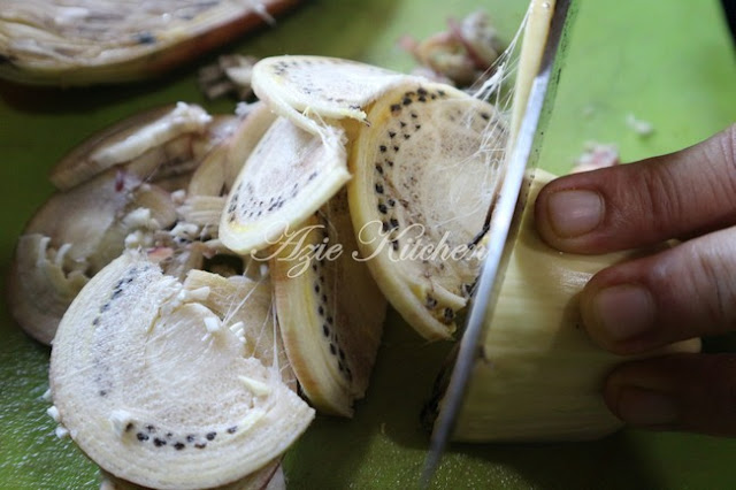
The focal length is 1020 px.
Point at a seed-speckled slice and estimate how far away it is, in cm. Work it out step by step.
Pixel: (424, 198)
Endpoints: (420, 331), (429, 85)
Size in the image = √((429 - 420)² + (331 - 85)²) = 246 px
Physical size ≈ 5.8 cm
Distance from the camera = focal length × physical size / size in the image = 1020 × 5.8 / 246 = 24.0 cm
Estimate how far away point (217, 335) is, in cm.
22.8
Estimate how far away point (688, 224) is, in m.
0.223
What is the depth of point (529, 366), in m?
0.223
